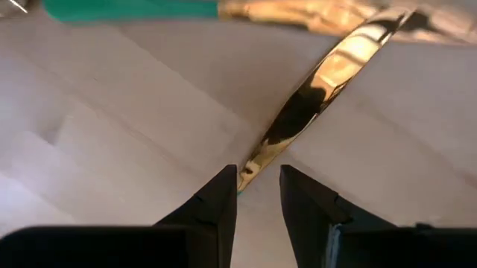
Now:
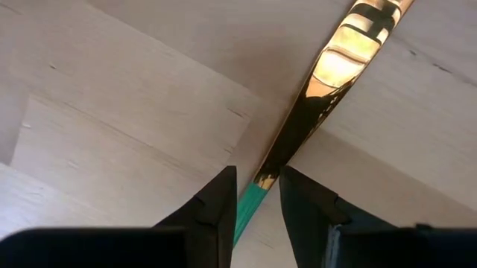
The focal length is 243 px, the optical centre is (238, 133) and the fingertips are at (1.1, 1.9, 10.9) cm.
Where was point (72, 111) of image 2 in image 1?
[103, 111]
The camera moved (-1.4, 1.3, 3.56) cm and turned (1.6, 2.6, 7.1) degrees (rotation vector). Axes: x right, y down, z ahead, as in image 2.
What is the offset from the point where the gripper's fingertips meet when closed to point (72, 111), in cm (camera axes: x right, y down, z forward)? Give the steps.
Match in image 1: (103, 111)
Lens distortion: small
Without the rotation = (103, 111) rotated by (-1.6, -2.6, -7.1) degrees = (87, 135)
Shift in y = 135 - 111 = 24 px
Pixels from centre = 135 - 133 = 2 px
Depth = (focal length * move down - pixels from centre * move ahead) / shift = (243 * 1.3 - 2 * 3.56) / 24 = (315.9 - 7.12) / 24 = 308.78 / 24 = 12.9 cm
Right of the camera = (x - centre x) * depth / focal length = (72 - 238) * 12.9 / 243 = -8.8 cm
Down from the camera = (y - centre y) * depth / focal length = (111 - 133) * 12.9 / 243 = -1.2 cm
Offset = (right, down, depth) - fingertips = (-8.8, -1.2, 12.9) - (1.1, 1.9, 10.9) = (-9.9, -3.1, 2.0) cm
Between the fingers? no
